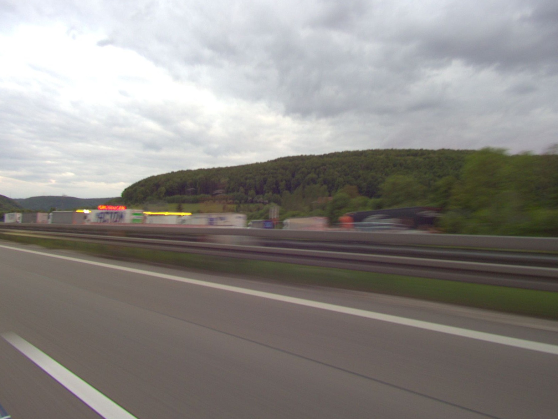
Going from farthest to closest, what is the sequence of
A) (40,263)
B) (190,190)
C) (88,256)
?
(190,190) > (88,256) > (40,263)

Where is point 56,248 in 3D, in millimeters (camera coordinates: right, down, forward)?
(-10536, 1768, 16151)

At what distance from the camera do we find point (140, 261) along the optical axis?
1209 cm

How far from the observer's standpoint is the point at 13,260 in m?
11.9

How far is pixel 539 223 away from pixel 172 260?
74.5 meters

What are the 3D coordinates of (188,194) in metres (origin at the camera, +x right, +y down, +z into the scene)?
(-13.64, -2.13, 52.37)

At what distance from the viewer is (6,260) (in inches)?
476

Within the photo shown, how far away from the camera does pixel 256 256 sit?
835 centimetres

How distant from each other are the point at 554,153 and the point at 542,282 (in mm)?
96138

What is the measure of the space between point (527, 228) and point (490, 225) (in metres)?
7.97

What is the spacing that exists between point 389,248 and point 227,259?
466cm

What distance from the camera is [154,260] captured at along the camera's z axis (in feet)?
39.4

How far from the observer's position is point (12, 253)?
1462 centimetres

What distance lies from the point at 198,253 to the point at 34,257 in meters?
7.76

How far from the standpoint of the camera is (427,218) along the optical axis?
129ft

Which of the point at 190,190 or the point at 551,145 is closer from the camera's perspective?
the point at 190,190

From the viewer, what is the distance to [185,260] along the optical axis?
439 inches

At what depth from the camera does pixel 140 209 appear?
61.2 metres

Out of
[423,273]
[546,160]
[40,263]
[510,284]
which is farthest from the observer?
[546,160]

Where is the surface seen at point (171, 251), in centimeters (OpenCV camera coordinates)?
(-322, 121, 1041)

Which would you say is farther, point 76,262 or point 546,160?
point 546,160

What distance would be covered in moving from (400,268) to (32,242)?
21.0m

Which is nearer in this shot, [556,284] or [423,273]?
[556,284]
